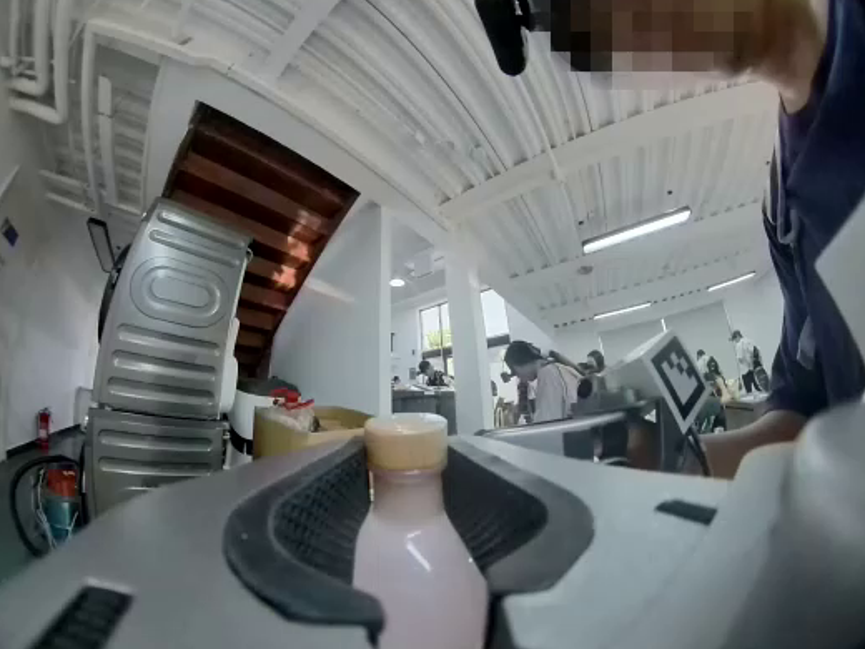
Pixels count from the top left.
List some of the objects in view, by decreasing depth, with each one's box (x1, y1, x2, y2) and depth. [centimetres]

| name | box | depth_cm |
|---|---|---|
| brown wooden staircase | [166, 105, 358, 378] | 128.5 |
| cardboard box | [253, 406, 371, 459] | 91.8 |

